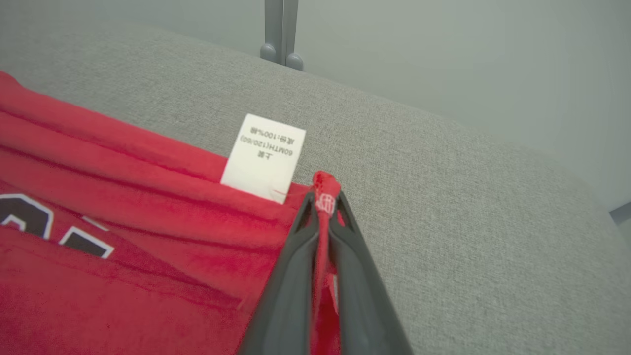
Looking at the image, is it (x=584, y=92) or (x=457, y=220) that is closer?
(x=457, y=220)

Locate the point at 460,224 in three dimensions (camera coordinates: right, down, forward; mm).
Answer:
(114, 37, 192)

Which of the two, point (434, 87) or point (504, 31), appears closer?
point (504, 31)

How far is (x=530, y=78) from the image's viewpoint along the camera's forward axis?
0.452 meters

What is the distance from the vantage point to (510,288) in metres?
0.168

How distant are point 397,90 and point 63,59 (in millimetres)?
551

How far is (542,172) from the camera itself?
26.6cm

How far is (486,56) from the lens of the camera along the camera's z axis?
17.71 inches

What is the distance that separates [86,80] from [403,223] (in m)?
0.302

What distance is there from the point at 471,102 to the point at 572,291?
44.6cm

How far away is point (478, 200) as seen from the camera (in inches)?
8.37

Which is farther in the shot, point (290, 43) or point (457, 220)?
point (290, 43)

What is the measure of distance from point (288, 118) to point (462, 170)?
17.3cm

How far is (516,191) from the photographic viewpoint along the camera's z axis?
23.2 centimetres

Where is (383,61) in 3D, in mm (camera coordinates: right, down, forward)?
(143, -247, 517)

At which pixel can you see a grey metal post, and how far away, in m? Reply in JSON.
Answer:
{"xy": [279, 29], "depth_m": 0.541}

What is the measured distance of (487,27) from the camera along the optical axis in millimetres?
418

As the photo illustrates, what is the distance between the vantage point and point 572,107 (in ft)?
1.515
